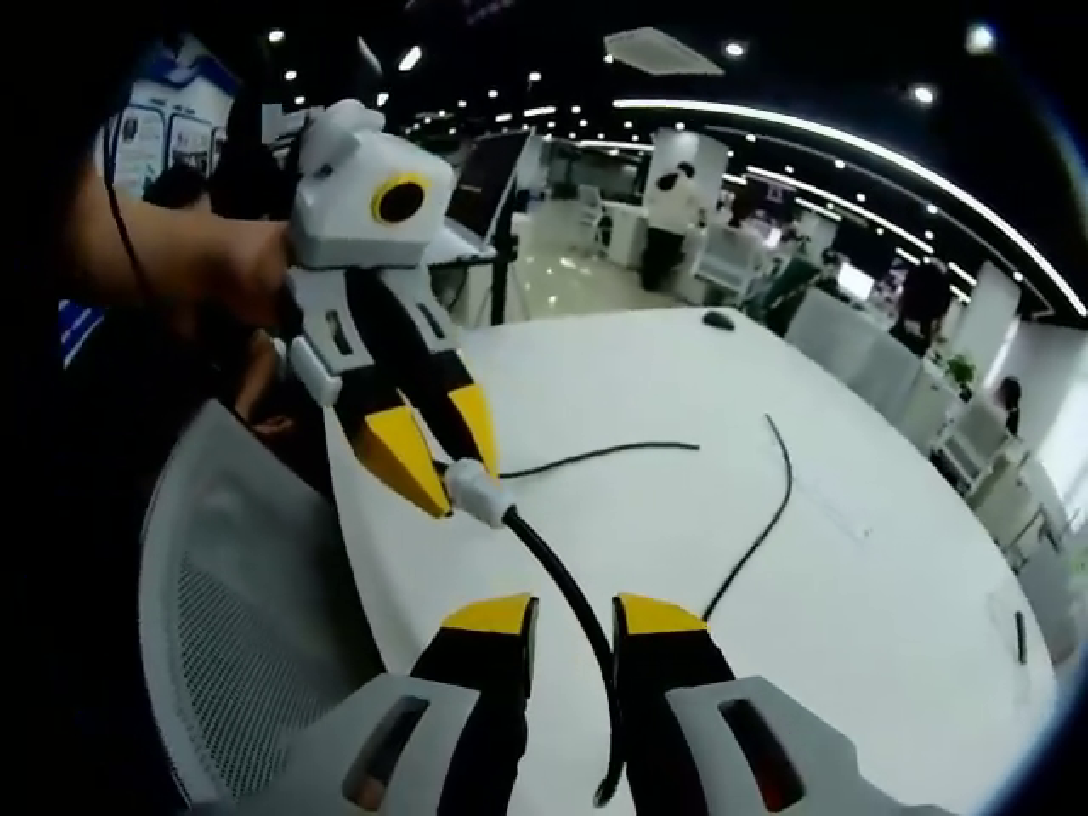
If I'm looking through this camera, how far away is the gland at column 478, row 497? 0.132 m
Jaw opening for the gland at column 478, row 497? 0.016 m
